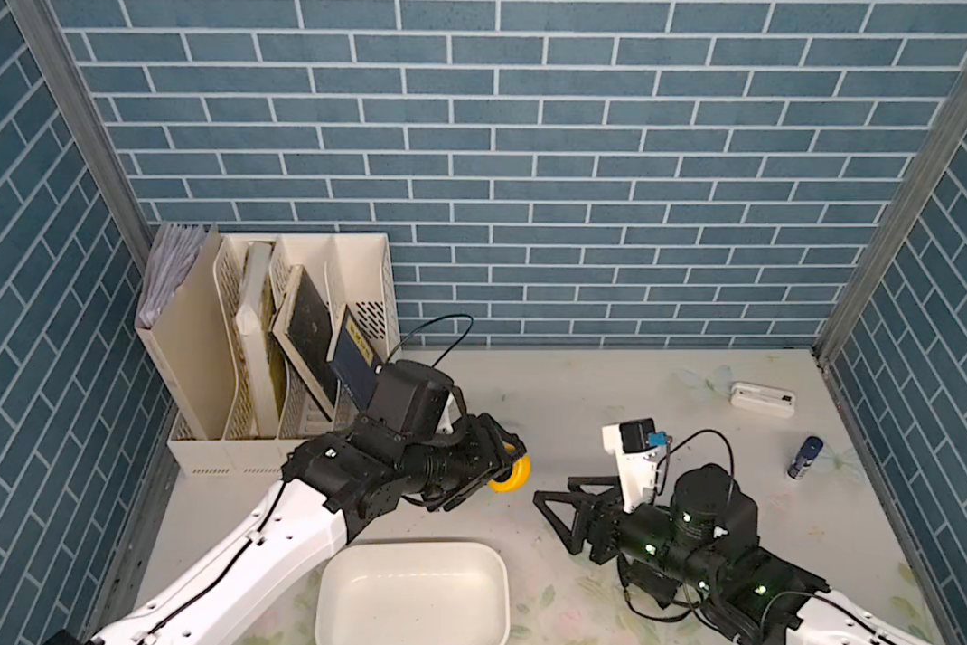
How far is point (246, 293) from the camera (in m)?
0.93
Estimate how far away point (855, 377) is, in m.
1.20
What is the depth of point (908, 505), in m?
1.05
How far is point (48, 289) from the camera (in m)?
0.86
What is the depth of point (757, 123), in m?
0.94
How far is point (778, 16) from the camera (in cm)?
83.5
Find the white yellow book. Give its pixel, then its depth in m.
(260, 323), 0.898 m
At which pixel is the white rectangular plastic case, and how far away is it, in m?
(772, 401), 1.138 m
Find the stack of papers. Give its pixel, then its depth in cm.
(176, 248), 94.4 cm
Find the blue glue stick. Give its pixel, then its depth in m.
(812, 445), 0.992 m
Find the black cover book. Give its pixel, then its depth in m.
(303, 330), 1.009 m
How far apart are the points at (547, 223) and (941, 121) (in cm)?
56.4
